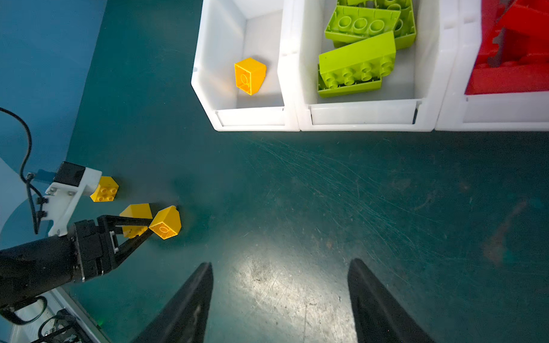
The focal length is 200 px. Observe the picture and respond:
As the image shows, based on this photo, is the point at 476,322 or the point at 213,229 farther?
the point at 213,229

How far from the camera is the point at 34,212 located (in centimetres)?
22.8

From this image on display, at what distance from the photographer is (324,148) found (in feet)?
0.789

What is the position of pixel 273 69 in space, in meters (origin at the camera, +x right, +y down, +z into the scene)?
(-0.002, -0.132, 0.275)

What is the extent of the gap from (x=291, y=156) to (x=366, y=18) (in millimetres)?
155

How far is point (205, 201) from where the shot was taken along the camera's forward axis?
11.94 inches

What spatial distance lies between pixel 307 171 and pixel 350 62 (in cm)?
11.6

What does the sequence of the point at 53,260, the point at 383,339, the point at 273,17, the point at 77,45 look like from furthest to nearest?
the point at 77,45
the point at 273,17
the point at 53,260
the point at 383,339

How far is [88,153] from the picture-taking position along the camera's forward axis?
17.83 inches

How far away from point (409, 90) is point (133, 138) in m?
0.457

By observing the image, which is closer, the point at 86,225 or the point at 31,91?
the point at 86,225

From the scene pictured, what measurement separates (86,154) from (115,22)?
1.004 ft

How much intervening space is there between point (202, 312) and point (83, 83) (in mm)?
669

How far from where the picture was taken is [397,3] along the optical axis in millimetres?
205

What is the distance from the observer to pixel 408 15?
200 mm

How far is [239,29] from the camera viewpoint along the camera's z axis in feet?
0.918

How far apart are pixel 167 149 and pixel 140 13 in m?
0.319

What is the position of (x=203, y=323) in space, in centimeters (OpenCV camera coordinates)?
(-3.1, 6.1, 8.8)

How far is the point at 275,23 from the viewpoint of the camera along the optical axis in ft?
0.910

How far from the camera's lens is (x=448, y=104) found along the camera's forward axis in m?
0.158

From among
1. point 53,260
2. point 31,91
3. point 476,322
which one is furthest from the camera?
point 31,91

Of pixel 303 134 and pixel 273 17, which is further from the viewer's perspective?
pixel 273 17

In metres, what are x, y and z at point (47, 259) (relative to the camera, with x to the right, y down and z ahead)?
(-0.247, 0.088, 0.217)
